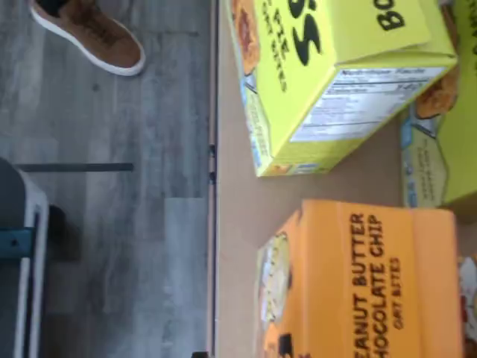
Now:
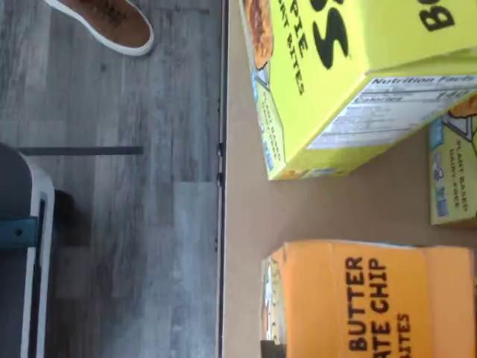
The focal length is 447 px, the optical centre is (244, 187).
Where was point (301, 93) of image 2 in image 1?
[284, 91]
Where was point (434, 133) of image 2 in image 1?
[404, 134]
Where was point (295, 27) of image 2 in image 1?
[278, 33]
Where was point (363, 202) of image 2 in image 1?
[342, 196]
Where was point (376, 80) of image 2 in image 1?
[343, 72]
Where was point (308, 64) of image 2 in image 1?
[289, 64]
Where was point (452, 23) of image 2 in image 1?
[403, 24]
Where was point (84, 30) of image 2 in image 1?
[77, 52]
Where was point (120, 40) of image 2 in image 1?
[112, 61]
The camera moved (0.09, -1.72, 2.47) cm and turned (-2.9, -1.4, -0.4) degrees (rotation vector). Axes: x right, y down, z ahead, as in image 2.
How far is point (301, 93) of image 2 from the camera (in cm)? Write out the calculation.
Match in image 1: (284, 91)
Lens distortion: small
With the camera's turn undone = (284, 91) rotated by (2.9, 1.4, 0.4) degrees = (296, 67)
Disparity in y = 67 - 93 = -26 px
Pixels from centre = 67 - 187 = -120 px
Depth = (focal length · move down - pixels from centre · move ahead) / disparity = (447 · (-1.72) - (-120) · 2.47) / (-26) = (-768.84 - (-296.4)) / (-26) = -472.44 / (-26) = 18.2 cm
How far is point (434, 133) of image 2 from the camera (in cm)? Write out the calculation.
Match in image 1: (404, 134)
Lens distortion: small
With the camera's turn undone = (404, 134) rotated by (2.9, 1.4, 0.4) degrees = (418, 111)
Disparity in y = 111 - 133 = -22 px
Pixels from centre = 111 - 187 = -76 px
Depth = (focal length · move down - pixels from centre · move ahead) / disparity = (447 · (-1.72) - (-76) · 2.47) / (-22) = (-768.84 - (-187.72)) / (-22) = -581.12 / (-22) = 26.4 cm
